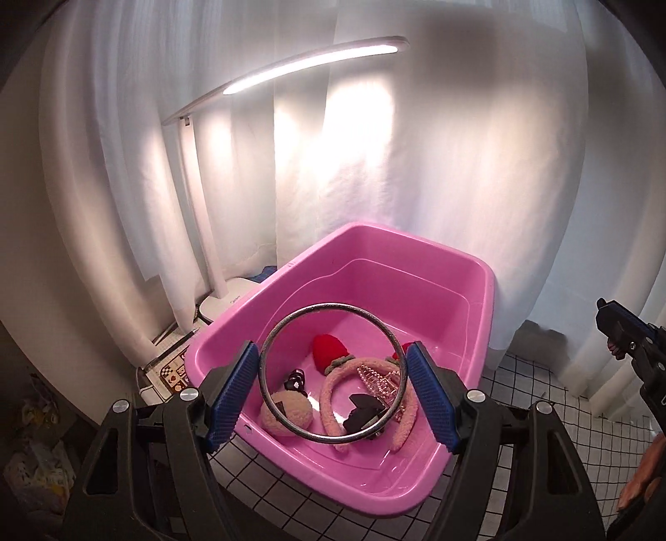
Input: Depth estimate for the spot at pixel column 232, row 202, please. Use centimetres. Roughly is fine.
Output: 45 cm
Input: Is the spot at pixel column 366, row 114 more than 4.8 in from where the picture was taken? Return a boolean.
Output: True
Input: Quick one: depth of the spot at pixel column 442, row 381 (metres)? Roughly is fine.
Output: 0.08 m
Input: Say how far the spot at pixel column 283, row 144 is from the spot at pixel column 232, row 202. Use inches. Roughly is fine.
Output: 6 in
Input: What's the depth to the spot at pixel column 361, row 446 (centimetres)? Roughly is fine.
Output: 30 cm
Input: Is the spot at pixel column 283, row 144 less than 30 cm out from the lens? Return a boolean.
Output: False
